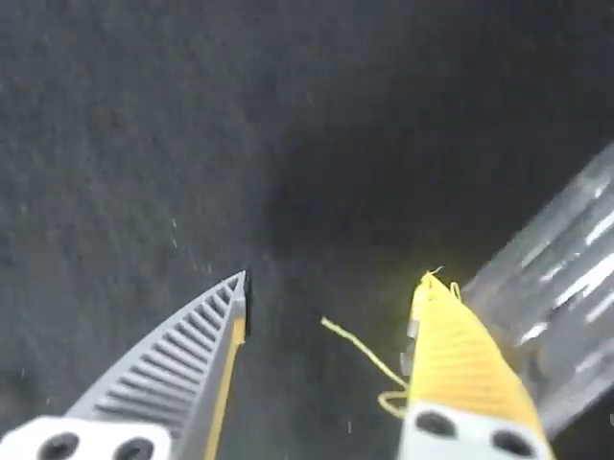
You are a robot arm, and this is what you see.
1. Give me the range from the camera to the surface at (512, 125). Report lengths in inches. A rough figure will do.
5
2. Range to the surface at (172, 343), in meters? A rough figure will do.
0.10
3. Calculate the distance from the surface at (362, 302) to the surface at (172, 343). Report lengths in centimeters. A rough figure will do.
6
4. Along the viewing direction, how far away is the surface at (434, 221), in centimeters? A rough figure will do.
13
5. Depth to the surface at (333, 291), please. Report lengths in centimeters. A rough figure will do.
14
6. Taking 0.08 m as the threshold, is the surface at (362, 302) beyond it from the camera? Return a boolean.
true
